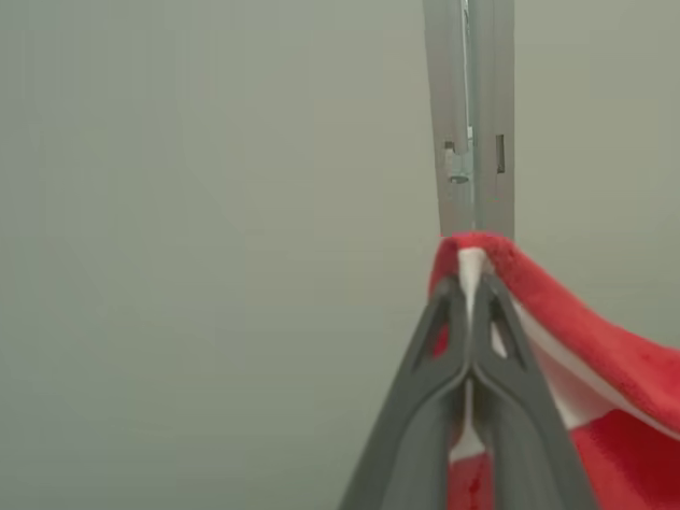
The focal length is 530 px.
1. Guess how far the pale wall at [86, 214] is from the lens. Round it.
approximately 44 cm
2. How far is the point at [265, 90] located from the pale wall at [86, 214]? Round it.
approximately 17 cm
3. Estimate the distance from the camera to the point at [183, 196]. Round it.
approximately 44 cm
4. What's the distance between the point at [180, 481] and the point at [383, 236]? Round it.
approximately 31 cm
